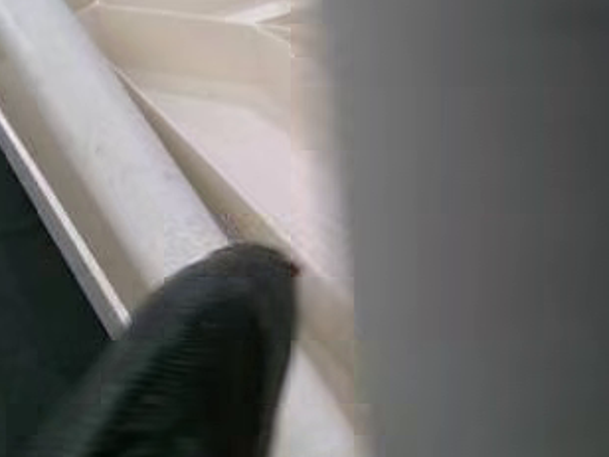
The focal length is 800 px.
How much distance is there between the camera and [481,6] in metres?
0.111

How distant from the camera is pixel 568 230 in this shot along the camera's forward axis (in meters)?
0.097

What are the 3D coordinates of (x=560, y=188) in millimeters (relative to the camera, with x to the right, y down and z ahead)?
(32, -5, 98)

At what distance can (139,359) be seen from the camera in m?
0.080

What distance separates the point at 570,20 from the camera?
9.3 cm

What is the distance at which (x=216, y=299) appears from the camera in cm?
8.9

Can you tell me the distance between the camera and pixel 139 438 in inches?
2.72

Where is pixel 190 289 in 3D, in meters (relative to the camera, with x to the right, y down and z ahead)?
(-0.015, 0.008, 0.112)

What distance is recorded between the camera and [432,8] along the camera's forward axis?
0.407 feet

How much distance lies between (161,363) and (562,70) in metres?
0.058

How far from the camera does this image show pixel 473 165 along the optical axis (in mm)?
116

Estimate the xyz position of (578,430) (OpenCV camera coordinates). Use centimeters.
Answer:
(3.4, 2.5, 9.9)

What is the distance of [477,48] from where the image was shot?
0.112 meters
